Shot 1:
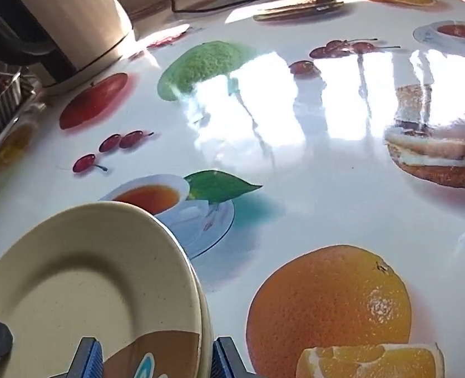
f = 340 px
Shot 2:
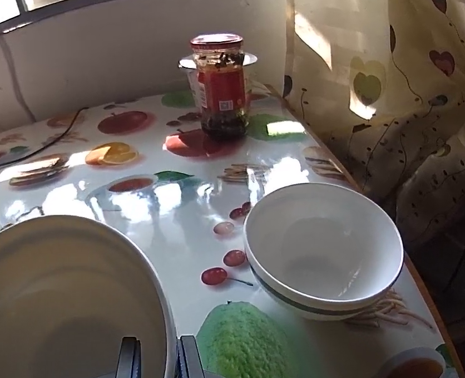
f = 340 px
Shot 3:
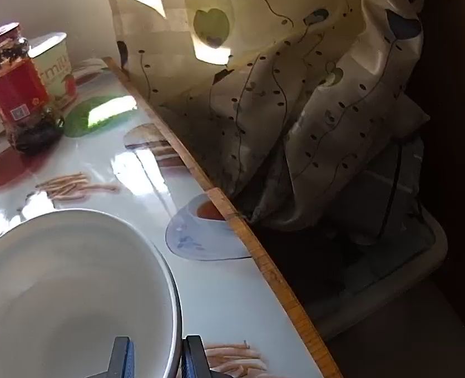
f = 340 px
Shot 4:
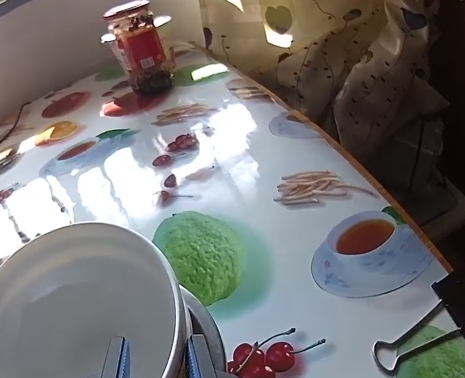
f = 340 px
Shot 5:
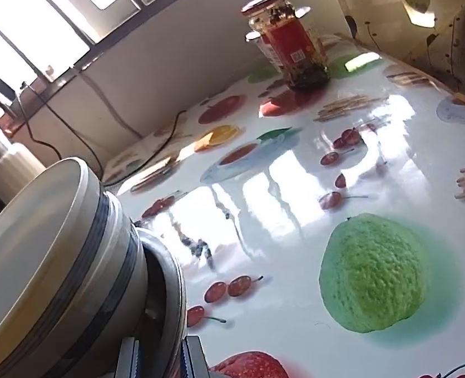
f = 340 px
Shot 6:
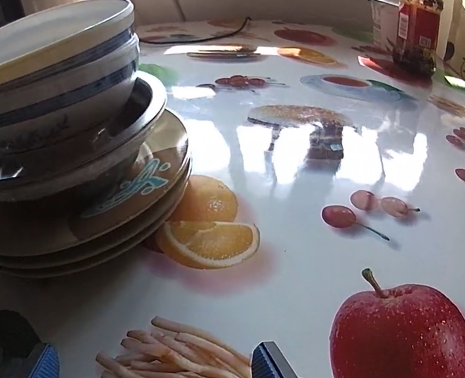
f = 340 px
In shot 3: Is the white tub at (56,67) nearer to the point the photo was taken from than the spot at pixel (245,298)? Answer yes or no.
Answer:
no
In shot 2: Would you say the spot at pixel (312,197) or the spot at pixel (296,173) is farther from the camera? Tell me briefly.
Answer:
I think the spot at pixel (296,173).
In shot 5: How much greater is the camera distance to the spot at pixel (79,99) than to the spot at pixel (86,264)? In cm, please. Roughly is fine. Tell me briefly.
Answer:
The spot at pixel (79,99) sits 60 centimetres further back.
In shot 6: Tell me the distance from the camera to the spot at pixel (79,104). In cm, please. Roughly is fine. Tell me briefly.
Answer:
I'd estimate 13 centimetres.
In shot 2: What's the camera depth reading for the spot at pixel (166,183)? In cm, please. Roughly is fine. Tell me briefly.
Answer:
Looks like 38 centimetres.
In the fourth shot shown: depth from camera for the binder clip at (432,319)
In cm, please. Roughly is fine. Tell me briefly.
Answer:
Estimated at 18 centimetres.
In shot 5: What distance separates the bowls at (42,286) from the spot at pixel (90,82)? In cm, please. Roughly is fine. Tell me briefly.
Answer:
roughly 70 centimetres
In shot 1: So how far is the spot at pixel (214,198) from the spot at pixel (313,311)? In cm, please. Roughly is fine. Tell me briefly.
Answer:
Around 8 centimetres, point to point.
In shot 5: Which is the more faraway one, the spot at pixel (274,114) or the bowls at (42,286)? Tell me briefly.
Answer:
the spot at pixel (274,114)
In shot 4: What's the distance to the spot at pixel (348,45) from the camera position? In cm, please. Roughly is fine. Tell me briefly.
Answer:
That's 55 centimetres.
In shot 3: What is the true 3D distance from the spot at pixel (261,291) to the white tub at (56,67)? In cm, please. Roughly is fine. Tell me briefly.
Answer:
It comes to 34 centimetres.
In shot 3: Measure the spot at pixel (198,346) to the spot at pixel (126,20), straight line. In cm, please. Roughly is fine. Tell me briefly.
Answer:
Straight line: 45 centimetres.
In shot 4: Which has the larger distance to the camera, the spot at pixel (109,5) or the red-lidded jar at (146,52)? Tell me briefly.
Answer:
It would be the spot at pixel (109,5).
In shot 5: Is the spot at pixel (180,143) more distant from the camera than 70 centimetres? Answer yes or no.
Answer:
no
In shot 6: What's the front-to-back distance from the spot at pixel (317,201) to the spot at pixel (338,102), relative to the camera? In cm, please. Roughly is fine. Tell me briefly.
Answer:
Close to 11 centimetres.
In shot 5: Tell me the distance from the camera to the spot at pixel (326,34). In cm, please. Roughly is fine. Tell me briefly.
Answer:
62 centimetres from the camera.
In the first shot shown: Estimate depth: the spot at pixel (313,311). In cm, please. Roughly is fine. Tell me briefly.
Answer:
Somewhere near 12 centimetres.
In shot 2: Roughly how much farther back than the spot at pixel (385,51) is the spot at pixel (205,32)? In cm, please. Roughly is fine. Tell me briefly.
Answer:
That's about 16 centimetres.
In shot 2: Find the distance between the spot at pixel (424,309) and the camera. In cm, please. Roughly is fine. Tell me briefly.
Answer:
It's about 23 centimetres away.
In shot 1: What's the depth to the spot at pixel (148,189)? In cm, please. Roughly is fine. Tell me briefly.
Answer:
20 centimetres.
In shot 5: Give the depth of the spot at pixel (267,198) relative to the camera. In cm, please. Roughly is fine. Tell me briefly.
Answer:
Close to 31 centimetres.
